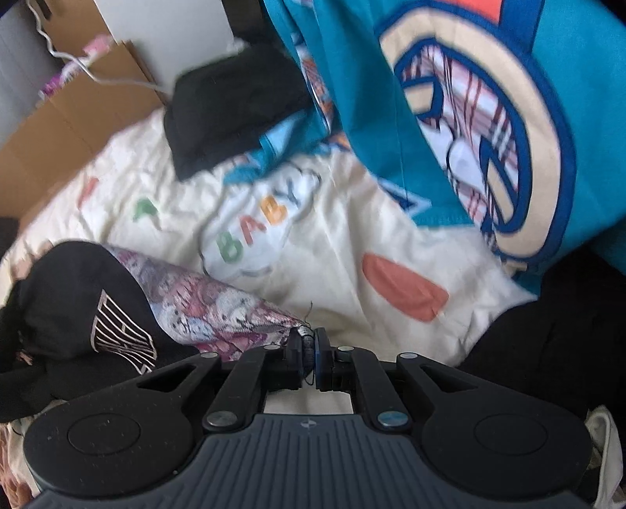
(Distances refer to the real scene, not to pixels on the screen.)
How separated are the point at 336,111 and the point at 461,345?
0.34 metres

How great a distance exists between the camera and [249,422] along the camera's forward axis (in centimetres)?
5.7

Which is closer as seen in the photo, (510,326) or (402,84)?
(402,84)

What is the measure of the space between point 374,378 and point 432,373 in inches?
0.77

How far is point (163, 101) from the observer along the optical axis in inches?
21.18

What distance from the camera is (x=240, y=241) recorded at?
1.192 ft

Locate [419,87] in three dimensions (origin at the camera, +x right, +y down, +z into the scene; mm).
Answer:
(81, -133, 178)

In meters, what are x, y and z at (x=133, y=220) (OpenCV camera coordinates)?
(-0.299, -0.076, 0.421)

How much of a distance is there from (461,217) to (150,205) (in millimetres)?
456

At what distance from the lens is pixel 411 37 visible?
14.3 centimetres

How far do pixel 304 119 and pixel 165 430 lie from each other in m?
0.42

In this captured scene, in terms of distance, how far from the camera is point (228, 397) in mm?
64

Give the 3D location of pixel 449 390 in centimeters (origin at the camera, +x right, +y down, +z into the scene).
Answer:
(3.9, 3.5, 7.1)

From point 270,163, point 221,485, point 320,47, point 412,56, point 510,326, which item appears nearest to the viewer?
point 221,485

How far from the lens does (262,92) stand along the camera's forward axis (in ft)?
1.44

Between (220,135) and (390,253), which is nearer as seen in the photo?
(390,253)

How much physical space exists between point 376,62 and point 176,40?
50.4 cm

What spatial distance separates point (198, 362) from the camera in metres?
0.08

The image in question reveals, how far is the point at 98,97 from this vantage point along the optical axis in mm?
442

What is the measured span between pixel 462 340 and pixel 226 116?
0.46m

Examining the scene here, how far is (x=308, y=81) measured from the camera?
352mm

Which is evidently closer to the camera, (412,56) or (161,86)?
(412,56)

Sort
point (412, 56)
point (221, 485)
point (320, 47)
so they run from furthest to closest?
point (320, 47) → point (412, 56) → point (221, 485)
